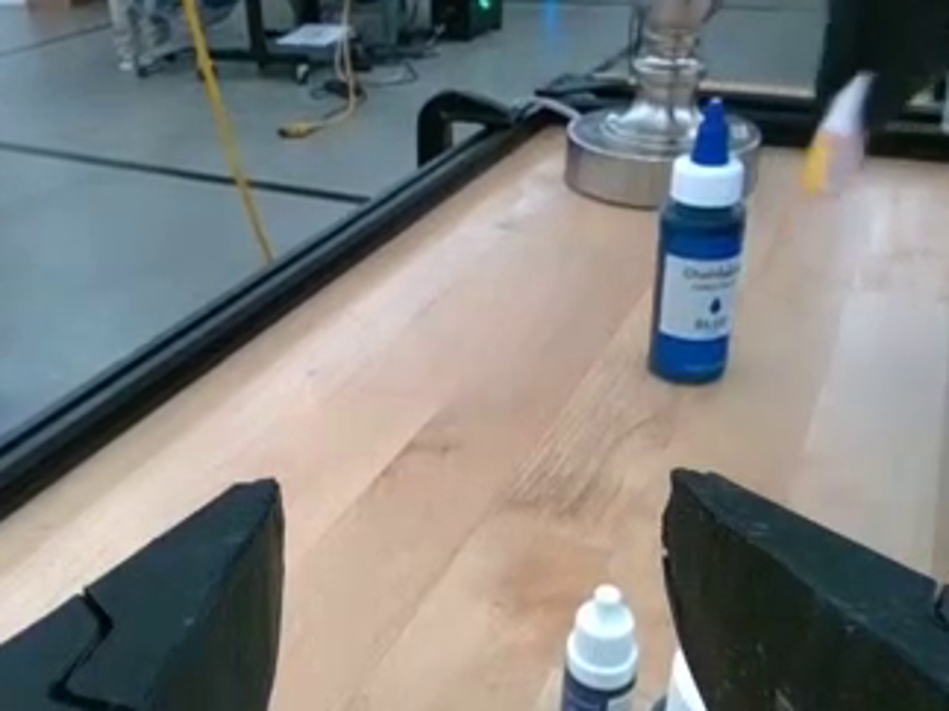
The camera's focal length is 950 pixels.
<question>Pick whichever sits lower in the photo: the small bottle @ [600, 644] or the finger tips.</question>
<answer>the small bottle @ [600, 644]</answer>
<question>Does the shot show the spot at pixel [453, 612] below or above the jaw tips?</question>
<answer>below</answer>
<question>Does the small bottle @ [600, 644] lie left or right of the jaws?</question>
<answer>right</answer>
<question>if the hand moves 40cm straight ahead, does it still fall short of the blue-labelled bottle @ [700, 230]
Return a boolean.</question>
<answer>false</answer>
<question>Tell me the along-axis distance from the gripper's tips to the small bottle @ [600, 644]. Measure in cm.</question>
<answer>9.8cm</answer>
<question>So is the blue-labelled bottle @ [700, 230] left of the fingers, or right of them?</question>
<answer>right</answer>
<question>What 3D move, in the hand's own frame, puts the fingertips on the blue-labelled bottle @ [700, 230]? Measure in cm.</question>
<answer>right by 11.9cm; down by 3.6cm; forward by 27.7cm</answer>
